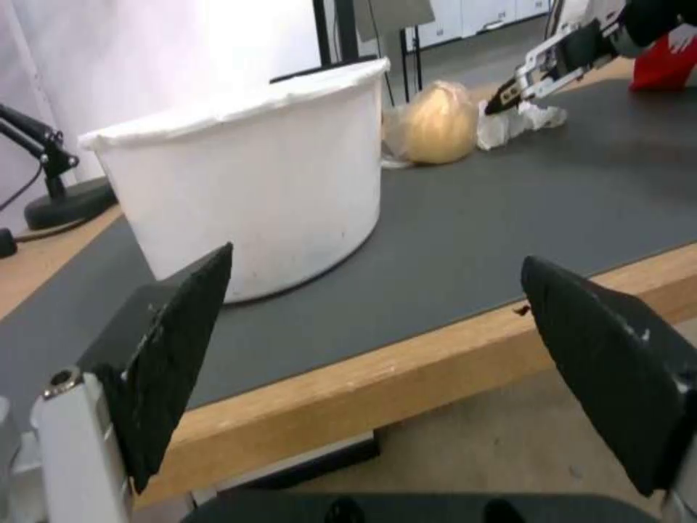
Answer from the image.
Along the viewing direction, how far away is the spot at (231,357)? 0.186 meters
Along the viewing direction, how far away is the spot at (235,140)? 0.177 meters
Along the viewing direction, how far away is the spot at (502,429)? 1.072 meters
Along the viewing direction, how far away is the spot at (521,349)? 0.171 meters
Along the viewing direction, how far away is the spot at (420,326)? 0.180 meters
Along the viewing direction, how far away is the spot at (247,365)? 0.181 meters
